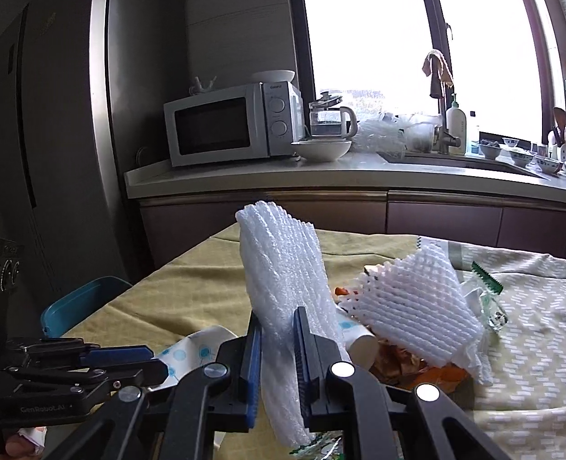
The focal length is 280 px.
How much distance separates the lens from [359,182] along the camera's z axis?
0.643 meters

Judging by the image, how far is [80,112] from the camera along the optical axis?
61.9 cm

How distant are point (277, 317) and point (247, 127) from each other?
81.6 centimetres

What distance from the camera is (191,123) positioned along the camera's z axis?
2.897 ft

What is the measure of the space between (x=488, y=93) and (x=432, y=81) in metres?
0.629

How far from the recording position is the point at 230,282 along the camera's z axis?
1.203 ft

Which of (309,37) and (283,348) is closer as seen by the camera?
(283,348)

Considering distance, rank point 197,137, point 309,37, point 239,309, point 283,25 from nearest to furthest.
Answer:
point 239,309 < point 197,137 < point 283,25 < point 309,37

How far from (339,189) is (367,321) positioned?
49.0cm

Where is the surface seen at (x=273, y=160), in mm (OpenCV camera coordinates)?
(-30, -230, 894)

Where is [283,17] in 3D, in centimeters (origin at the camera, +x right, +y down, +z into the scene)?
(1.1, -95.8, 98.5)

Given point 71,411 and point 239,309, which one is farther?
point 239,309

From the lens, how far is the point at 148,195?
77.2 centimetres

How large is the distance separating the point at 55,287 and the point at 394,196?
54.71 inches

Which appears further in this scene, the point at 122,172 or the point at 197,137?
the point at 197,137

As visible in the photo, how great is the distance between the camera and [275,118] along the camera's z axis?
82.6cm

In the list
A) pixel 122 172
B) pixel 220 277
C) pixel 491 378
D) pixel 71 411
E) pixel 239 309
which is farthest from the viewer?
pixel 122 172

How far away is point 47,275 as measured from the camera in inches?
36.61

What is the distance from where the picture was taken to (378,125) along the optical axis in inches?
40.88

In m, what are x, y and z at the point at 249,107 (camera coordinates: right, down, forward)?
(-0.102, -0.380, 0.799)

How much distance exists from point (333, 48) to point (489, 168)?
0.890 m

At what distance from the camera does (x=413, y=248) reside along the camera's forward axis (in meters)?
0.400

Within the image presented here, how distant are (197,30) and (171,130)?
633mm
